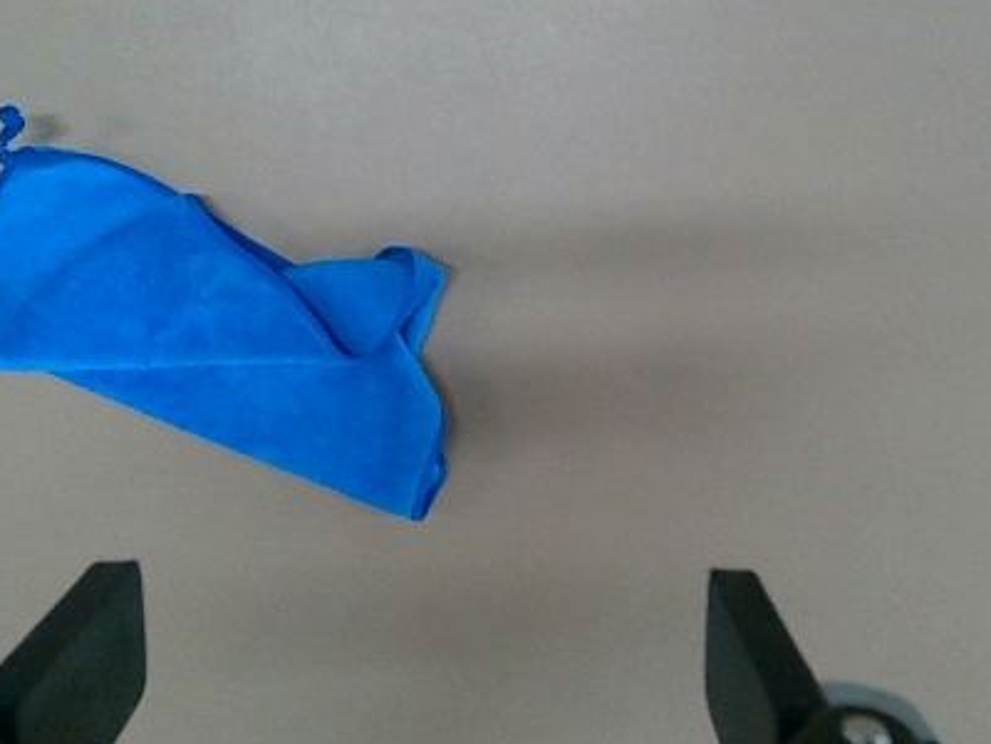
how much do we shift the wrist sideways to center the fingers on the bright blue towel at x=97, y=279
[centimetres] Round it. Reply in plain English.
=> Taken left-right from the claw, the bright blue towel is located 20 cm left.
How much further along its pointing direction must the tool tip go to reach the level of the bright blue towel? [centimetres] Round it. Reply in plain English.
=> Ignoring sideways offset, the bright blue towel is ahead of the fingertips along the gripper's pointing direction by 36 cm.
